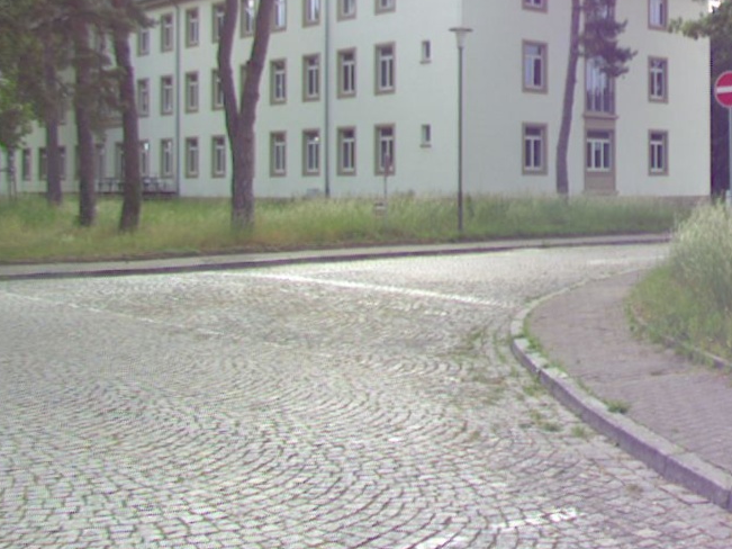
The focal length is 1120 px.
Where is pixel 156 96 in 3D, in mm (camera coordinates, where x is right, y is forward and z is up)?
(-11695, 68091, 10064)

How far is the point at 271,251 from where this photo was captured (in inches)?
1034

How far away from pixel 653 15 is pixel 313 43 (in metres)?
16.5

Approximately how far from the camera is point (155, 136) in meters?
68.3

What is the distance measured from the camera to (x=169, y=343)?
12.2 meters

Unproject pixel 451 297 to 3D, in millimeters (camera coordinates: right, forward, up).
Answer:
(1246, 16569, -340)

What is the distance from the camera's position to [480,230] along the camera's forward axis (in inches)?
1205

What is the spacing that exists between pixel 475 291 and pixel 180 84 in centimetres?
5095

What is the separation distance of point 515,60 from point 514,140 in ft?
11.0

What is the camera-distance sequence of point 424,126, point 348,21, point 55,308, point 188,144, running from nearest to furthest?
point 55,308 < point 424,126 < point 348,21 < point 188,144

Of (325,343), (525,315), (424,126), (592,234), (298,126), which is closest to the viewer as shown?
(325,343)

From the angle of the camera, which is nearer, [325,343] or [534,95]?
[325,343]

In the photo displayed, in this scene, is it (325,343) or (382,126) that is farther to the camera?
(382,126)

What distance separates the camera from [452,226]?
30063 millimetres

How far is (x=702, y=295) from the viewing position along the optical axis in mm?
10976

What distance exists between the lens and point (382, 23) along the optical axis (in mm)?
50174

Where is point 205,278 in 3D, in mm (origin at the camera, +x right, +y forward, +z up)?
(-2820, 21790, -36)

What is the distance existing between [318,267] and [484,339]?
40.4 feet

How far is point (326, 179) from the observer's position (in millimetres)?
54110

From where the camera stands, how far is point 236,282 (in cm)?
1982

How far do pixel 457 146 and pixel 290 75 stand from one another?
13287 mm

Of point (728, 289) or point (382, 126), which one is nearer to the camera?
point (728, 289)

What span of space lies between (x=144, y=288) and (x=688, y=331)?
10.8 metres
